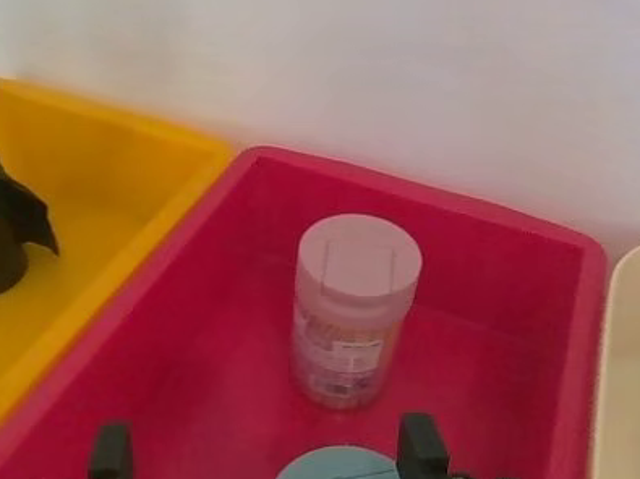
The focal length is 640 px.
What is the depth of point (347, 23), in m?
0.309
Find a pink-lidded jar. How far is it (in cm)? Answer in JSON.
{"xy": [360, 264], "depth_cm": 25.6}
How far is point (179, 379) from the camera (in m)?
0.314
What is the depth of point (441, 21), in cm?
29.1
